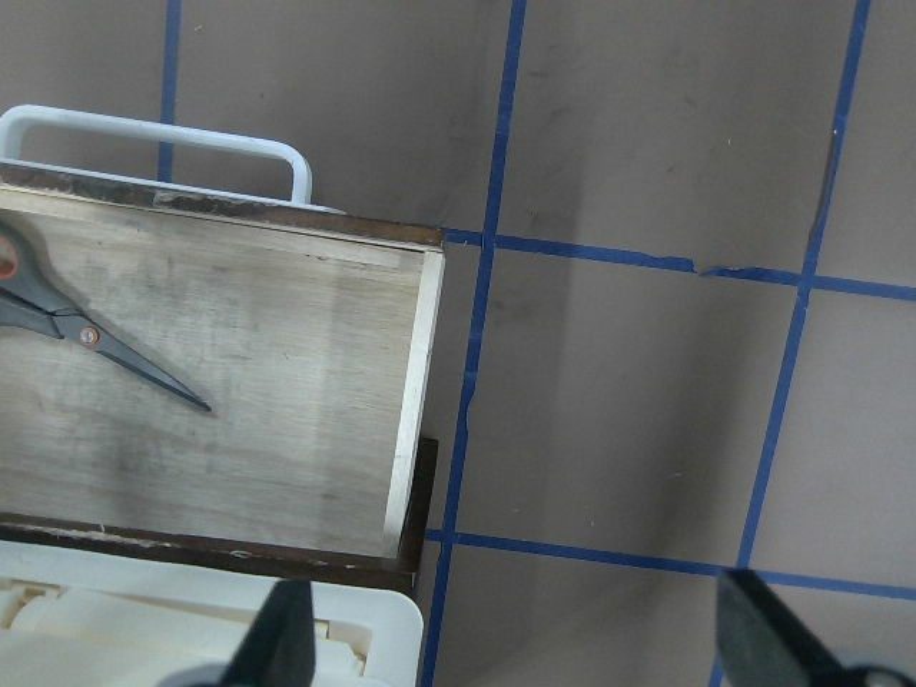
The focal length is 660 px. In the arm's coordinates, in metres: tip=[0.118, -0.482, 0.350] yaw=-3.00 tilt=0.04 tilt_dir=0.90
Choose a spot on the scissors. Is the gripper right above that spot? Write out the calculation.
Scissors: at (33, 307)
Going straight down, the gripper lands at: (492, 362)
Error right in the picture ≈ -0.270 m
Error up in the picture ≈ 0.055 m
Picture right, in the arm's axes = (cos(yaw), sin(yaw)) = (cos(-3.00), sin(-3.00)) = (-0.990, -0.141)
Picture up, in the arm's axes = (-sin(yaw), cos(yaw)) = (0.141, -0.990)
Move = error right × picture right + error up × picture up = -0.270 × (-0.990, -0.141) + 0.055 × (0.141, -0.990) = (0.275, -0.016) m
New position = tip + move = (0.118, -0.482) + (0.275, -0.016) = (0.393, -0.498) m
Length of the move = √(0.275² + (-0.016)²) = 0.275 m
Lined up (within 0.02 m)? 0.275 ≥ 0.02, so no
